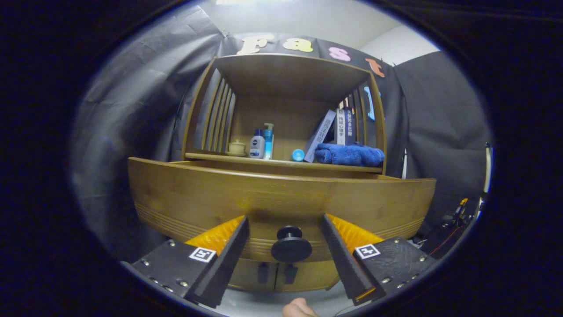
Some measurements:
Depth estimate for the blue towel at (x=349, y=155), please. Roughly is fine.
33 centimetres
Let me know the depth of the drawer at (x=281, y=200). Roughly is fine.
14 centimetres
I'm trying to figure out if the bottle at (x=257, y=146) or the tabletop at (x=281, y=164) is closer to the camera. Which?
The tabletop
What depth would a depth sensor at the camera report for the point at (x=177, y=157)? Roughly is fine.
59 centimetres
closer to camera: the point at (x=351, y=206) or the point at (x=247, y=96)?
The point at (x=351, y=206)
